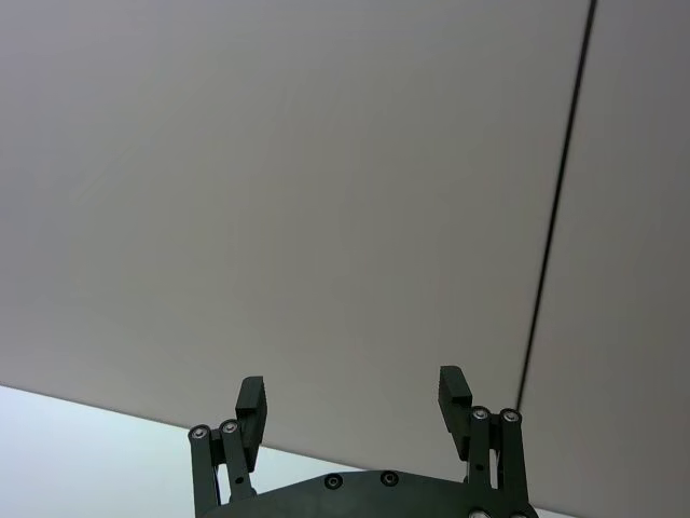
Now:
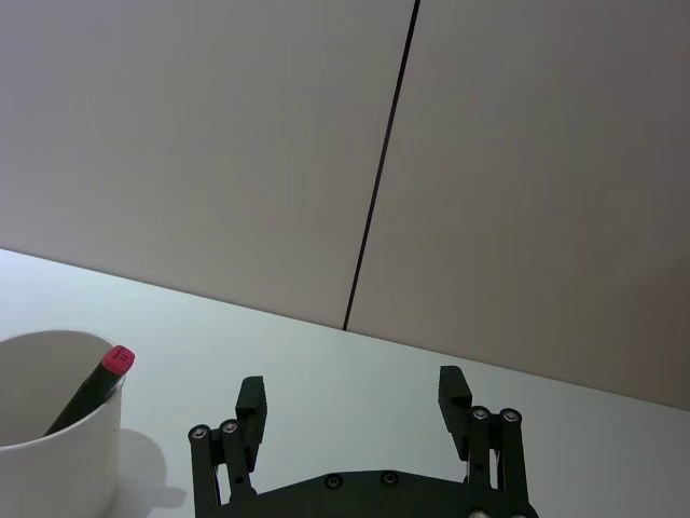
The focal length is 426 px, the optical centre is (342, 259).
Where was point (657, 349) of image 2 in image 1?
out of view
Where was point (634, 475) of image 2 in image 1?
out of view
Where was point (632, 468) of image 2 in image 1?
out of view
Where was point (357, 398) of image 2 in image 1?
out of view
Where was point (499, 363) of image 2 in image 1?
out of view
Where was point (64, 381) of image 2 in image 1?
out of view
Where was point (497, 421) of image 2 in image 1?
on the gripper
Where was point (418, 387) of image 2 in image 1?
out of view
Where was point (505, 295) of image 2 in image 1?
out of view
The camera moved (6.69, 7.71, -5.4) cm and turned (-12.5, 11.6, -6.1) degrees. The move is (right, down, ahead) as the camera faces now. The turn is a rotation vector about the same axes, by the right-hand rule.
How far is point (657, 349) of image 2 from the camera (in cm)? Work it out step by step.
In image 1: out of view, so can't triangulate
Estimated depth ~ 41.0 cm
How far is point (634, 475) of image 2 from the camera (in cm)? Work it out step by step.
In image 1: out of view, so can't triangulate
Estimated depth ~ 39.1 cm
